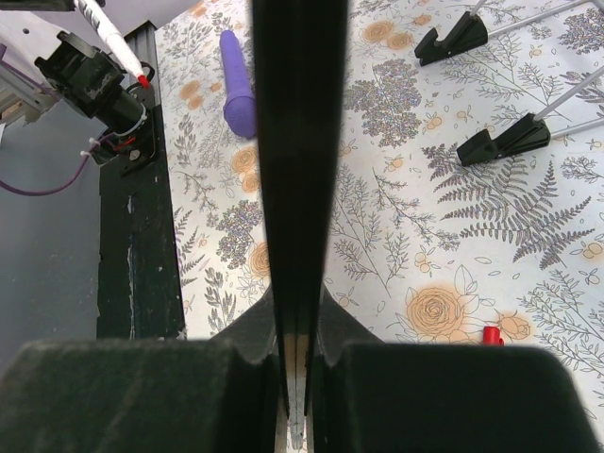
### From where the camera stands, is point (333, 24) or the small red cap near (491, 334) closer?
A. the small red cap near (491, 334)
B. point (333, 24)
B. point (333, 24)

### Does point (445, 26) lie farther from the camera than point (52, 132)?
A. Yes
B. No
B. No

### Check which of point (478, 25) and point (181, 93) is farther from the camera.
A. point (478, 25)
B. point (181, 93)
B. point (181, 93)

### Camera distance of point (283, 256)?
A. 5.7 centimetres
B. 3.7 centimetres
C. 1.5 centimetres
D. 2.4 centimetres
A. 5.7 centimetres

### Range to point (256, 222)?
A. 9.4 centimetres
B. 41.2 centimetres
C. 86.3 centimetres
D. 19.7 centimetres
B. 41.2 centimetres

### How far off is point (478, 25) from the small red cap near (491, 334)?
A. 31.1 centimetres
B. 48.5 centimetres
A. 31.1 centimetres

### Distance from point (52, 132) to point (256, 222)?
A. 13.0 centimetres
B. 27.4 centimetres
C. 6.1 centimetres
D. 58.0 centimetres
D. 58.0 centimetres

